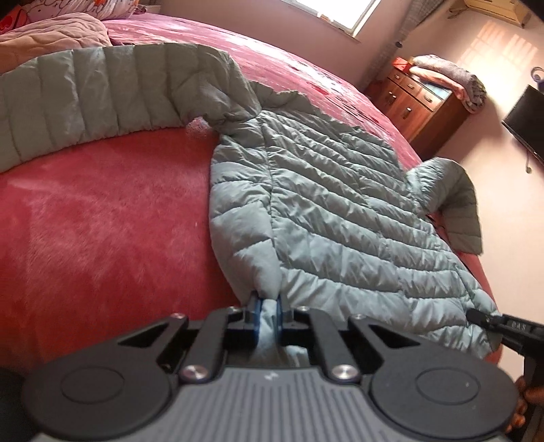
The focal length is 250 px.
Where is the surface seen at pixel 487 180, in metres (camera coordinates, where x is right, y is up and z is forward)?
(1.451, 0.417, 1.224)

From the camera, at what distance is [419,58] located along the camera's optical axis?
147.1cm

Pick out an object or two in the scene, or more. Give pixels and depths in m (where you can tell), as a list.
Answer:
- wooden dresser (428, 109): 1.488 m
- jacket (340, 211)

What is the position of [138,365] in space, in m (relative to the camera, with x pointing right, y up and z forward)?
(-0.038, -0.035, 0.059)

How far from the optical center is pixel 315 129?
0.426 m

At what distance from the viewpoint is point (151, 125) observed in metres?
0.282

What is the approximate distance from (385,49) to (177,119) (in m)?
2.790

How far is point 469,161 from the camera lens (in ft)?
4.541

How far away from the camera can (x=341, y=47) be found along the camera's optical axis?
2.023 meters

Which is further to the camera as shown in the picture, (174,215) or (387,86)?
(387,86)

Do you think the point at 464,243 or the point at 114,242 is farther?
the point at 464,243

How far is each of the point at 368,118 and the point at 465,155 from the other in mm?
1227

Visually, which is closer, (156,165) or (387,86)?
(156,165)

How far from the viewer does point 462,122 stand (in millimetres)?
1439

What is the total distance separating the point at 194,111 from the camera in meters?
0.294

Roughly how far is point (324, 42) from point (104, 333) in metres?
2.895

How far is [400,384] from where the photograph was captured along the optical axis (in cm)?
5.3

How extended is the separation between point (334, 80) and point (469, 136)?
1163 mm
